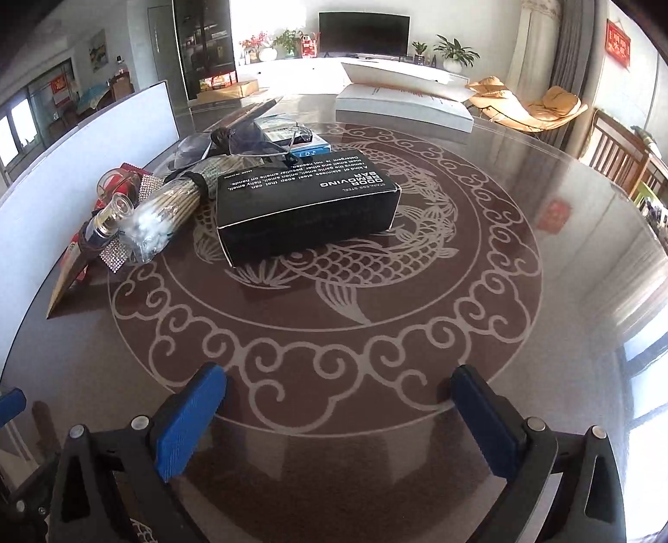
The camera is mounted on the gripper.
Q: Would you say the spot at column 502, row 303 is behind the spot at column 528, row 131, depth-wise, from the camera's view?
A) No B) Yes
A: A
Q: how far is it the spot at column 442, row 209 to the spot at column 502, row 303
A) 6.0 centimetres B) 8.7 centimetres
A: B
Q: what's the real distance the spot at column 514, row 103 to the spot at column 241, row 85
A) 777.1 centimetres B) 246.3 centimetres C) 437.5 centimetres D) 1380.6 centimetres
A: B
Q: How far from the camera would you say the spot at column 408, row 303 is?
A) 13.6 centimetres B) 25.9 centimetres
A: A
